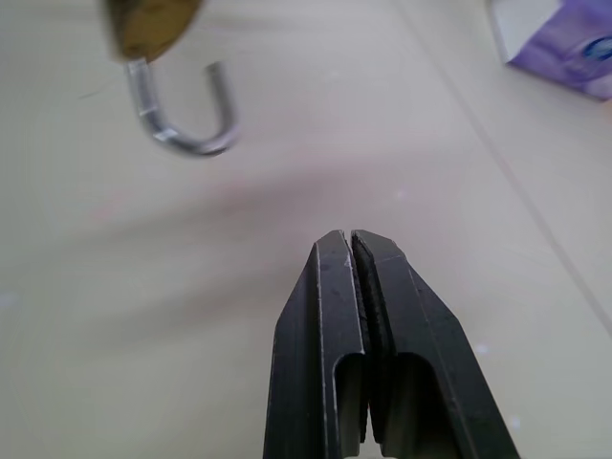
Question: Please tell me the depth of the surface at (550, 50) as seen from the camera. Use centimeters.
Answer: About 29.4 centimeters.

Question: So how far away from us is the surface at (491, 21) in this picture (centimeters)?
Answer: The surface at (491, 21) sits about 33.3 centimeters away.

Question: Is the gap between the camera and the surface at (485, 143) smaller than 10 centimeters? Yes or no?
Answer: No

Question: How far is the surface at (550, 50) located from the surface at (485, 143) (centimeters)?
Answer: I'd say 12.2 centimeters.

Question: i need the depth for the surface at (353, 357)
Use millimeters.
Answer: It's about 60 millimeters away.

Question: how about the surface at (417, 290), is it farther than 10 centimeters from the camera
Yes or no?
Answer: No

